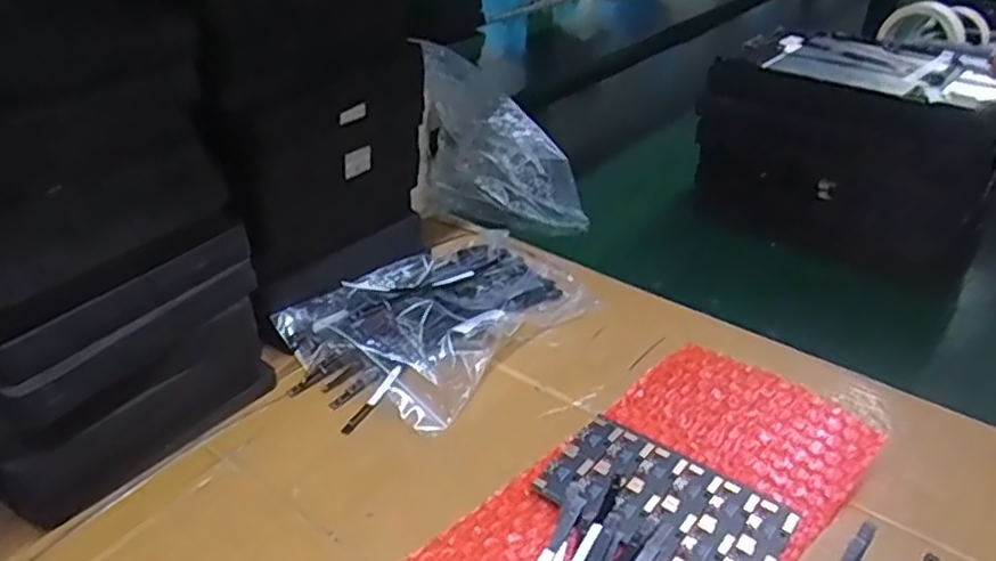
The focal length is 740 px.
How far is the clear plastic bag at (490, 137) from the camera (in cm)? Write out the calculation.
Opposite edges: (445, 46), (446, 214)
Physical size ~ 15.1 cm
Size in the image = sqrt((446 - 445)**2 + (214 - 46)**2) = 168 px
Distance = focal length * physical size / size in the image = 740 * 15.1 / 168 = 66.5 cm
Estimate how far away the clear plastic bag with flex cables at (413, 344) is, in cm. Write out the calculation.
Opposite edges: (332, 407), (532, 256)
Physical size ~ 19.1 cm
Size in the image = sqrt((532 - 332)**2 + (407 - 256)**2) = 251 px
Distance = focal length * physical size / size in the image = 740 * 19.1 / 251 = 56.3 cm
